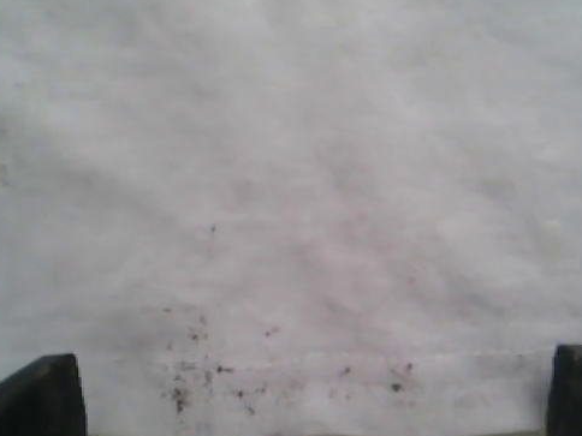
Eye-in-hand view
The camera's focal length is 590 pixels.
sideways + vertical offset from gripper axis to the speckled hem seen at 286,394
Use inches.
Left: 0.3 in / down: 0.3 in.
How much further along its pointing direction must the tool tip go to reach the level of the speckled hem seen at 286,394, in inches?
0.5 in.
